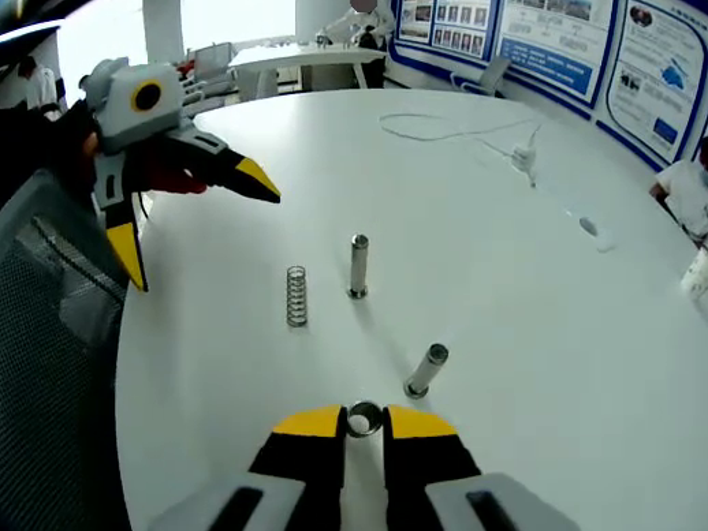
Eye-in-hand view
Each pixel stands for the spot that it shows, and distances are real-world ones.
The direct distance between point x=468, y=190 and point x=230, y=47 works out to 332 centimetres.
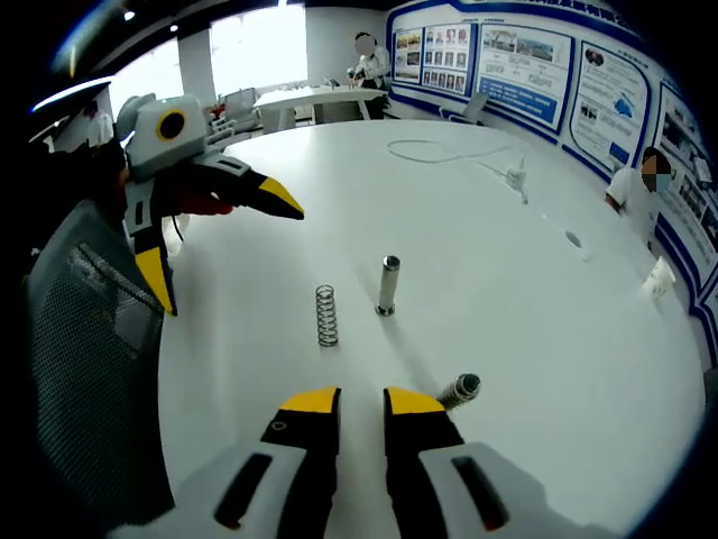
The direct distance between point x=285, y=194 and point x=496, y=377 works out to 23 centimetres.
